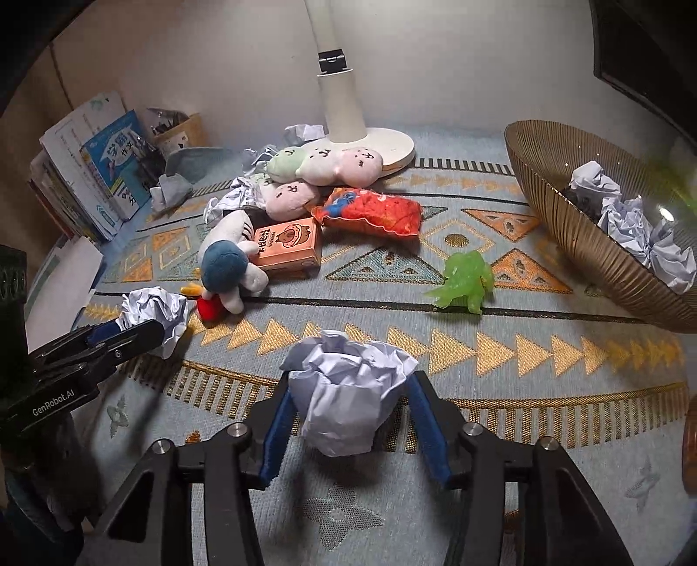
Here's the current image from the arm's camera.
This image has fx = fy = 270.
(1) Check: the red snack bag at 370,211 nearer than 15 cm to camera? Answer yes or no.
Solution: No
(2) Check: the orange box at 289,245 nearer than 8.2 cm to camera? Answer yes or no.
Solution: No
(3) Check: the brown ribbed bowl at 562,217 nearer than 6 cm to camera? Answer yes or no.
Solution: No
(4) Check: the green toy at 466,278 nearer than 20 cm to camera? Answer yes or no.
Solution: Yes
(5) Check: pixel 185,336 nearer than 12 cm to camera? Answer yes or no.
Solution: No
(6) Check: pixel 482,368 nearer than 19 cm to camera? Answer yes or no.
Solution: Yes
